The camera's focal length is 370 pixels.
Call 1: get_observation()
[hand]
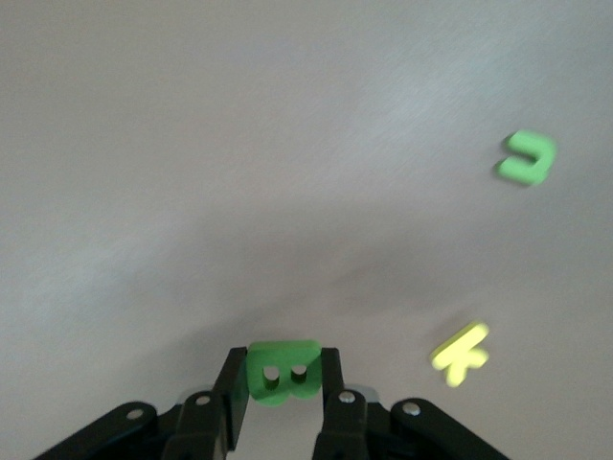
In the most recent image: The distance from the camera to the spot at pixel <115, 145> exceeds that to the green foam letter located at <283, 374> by 67 mm.
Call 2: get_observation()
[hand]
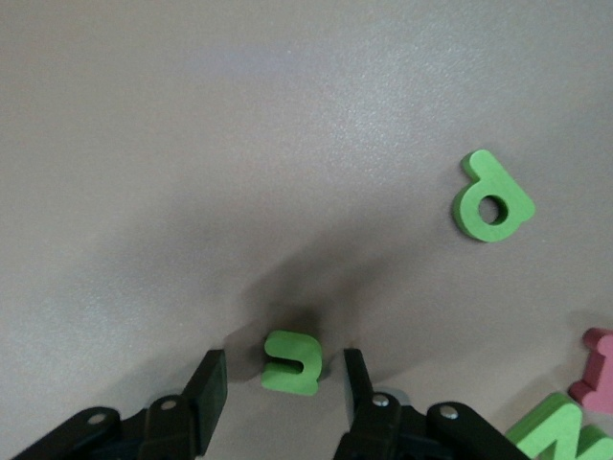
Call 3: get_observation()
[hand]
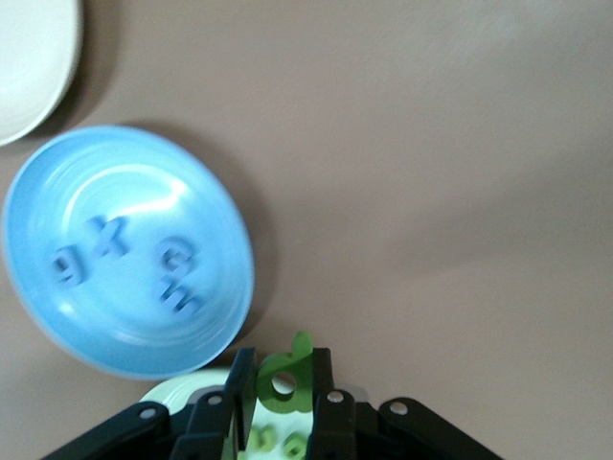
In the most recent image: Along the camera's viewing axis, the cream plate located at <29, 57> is 261 mm out.
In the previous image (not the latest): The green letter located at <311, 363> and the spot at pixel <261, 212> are 64 mm apart.
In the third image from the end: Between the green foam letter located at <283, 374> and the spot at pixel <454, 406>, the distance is 130 mm.
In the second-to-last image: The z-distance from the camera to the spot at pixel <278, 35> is 140 mm.
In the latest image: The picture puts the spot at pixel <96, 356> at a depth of 306 mm.
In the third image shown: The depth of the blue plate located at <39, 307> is 302 mm.
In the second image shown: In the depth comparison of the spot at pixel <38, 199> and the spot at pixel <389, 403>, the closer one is the spot at pixel <389, 403>.
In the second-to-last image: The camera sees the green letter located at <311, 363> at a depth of 149 mm.
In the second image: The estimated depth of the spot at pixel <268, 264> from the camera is 152 mm.
